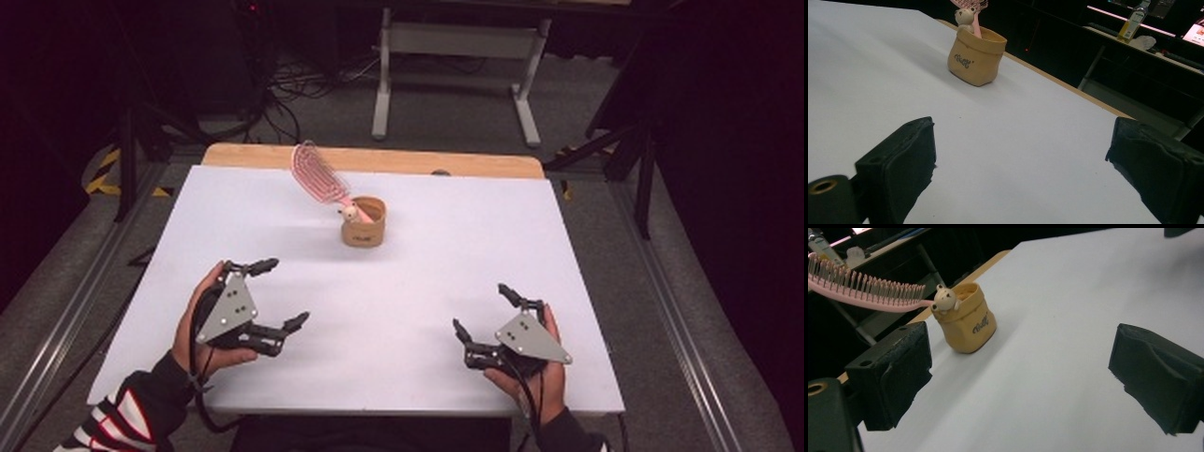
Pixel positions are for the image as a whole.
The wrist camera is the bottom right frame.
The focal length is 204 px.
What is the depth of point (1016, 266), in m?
0.507
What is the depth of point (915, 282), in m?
1.702
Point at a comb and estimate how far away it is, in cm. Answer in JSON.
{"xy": [863, 291], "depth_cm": 20.9}
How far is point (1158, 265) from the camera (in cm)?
31.9
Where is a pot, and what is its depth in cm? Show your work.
Pixel: (969, 323)
Edge pixels: (950, 288), (979, 347)
Apparent span = √((979 − 950)² + (347 − 288)²) = 66 px
Actual span ≈ 9.3 cm
Distance = focal length × actual span ÷ apparent span = 204 × 9.3 ÷ 66 = 28.7 cm
